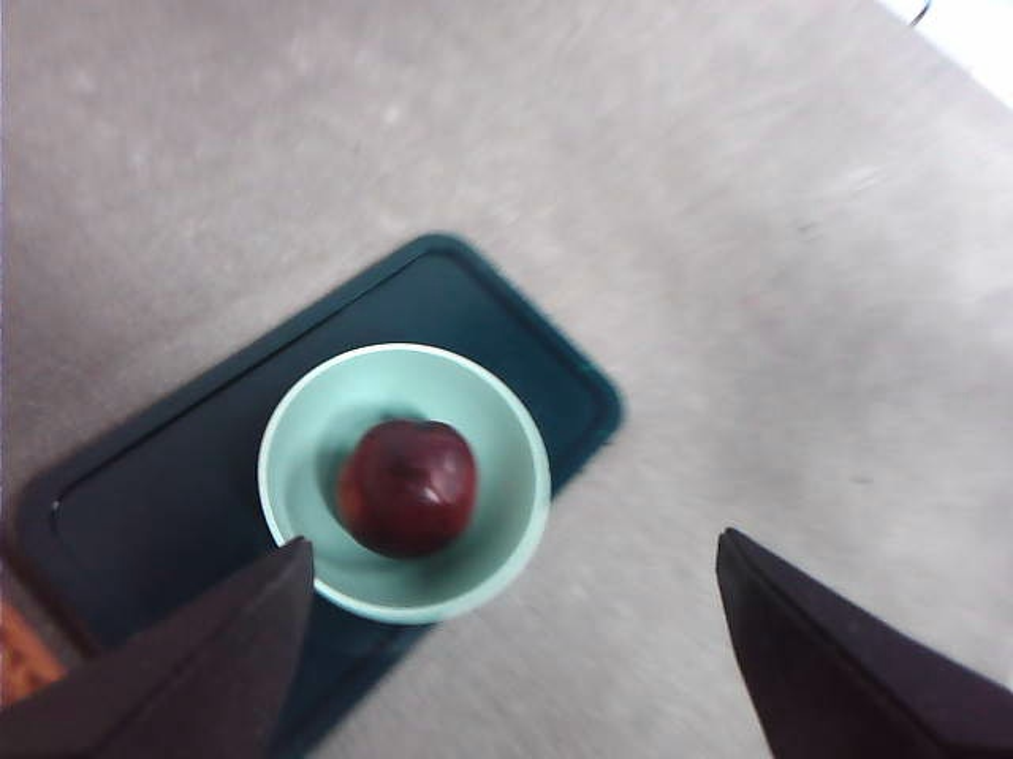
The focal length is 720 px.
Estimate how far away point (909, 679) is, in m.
0.08
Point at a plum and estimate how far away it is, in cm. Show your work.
Location: (407, 489)
Endpoints: (337, 488), (477, 488)
Size in pixels = 477 - 337 = 140 px
Physical size: about 6.2 cm
Distance from the camera = focal length * physical size / size in pixels = 720 * 6.2 / 140 = 31.9 cm
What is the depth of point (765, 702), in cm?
10.4
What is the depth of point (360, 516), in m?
0.31
